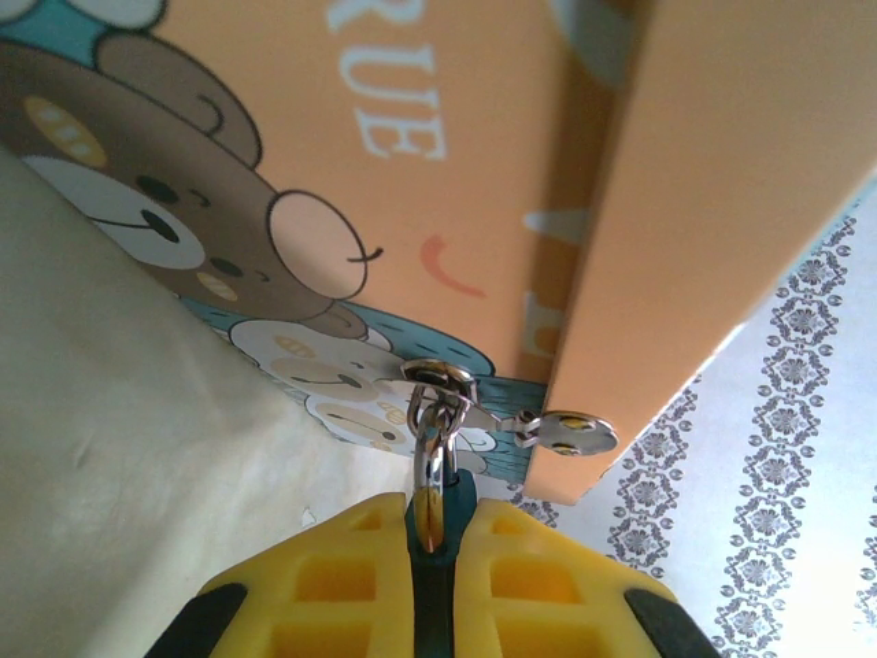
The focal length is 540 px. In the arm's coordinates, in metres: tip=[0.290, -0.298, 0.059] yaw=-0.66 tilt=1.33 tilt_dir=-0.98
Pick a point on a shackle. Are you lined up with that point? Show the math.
Shackle: pixel (432, 453)
Spot straight below the gripper: (205, 472)
Offset right in the image ≈ 0.001 m
Offset up in the image ≈ 0.023 m
Image right, in the arm's axes = (cos(yaw), sin(yaw)) = (cos(-0.66), sin(-0.66)) = (0.790, -0.613)
Image up, in the arm's axes = (-sin(yaw), cos(yaw)) = (0.613, 0.790)
Move = offset right · image right + offset up · image up = 0.001 · (0.790, -0.613) + 0.023 · (0.613, 0.790) = (0.015, 0.018) m
New position = tip + move = (0.290, -0.298) + (0.015, 0.018) = (0.305, -0.280) m
Length of the move = √(0.015² + 0.018²) = 0.023 m
Lined up (within 0.02 m)? 0.023 ≥ 0.02, so no
